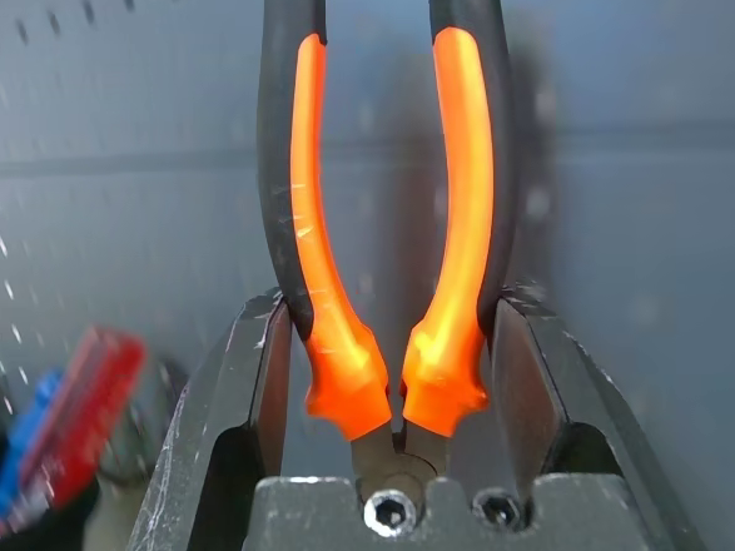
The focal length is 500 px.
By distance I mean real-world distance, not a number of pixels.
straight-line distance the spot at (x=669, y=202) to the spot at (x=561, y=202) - 2.4 cm.
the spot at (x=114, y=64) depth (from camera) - 20.5 cm.
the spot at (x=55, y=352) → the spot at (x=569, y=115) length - 27.8 cm.
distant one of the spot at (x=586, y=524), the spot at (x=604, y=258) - The spot at (x=604, y=258).
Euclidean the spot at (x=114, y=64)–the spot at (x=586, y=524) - 23.0 cm.
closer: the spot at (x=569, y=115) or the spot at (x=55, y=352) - The spot at (x=569, y=115).
